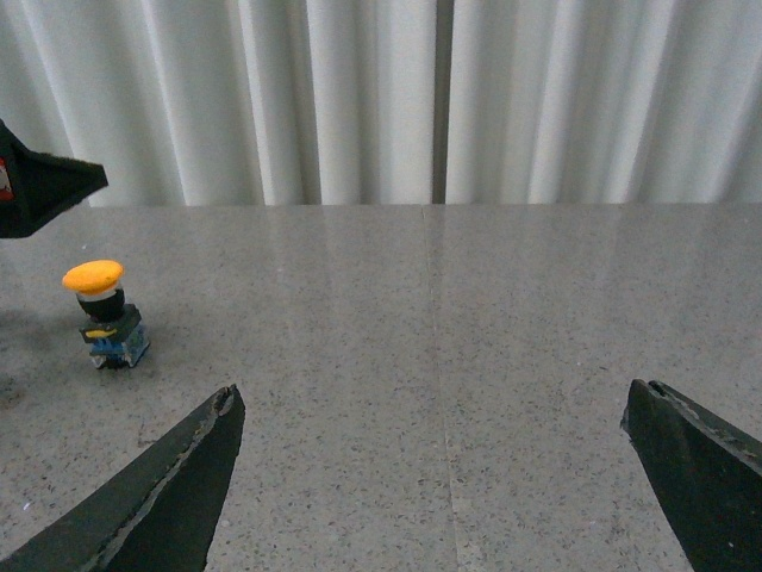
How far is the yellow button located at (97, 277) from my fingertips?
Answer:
12.3 inches
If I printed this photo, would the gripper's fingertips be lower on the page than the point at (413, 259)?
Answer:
yes
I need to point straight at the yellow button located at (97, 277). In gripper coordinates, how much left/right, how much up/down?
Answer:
left: 8.2 inches; down: 3.4 inches
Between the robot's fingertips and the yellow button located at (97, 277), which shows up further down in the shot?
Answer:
the robot's fingertips
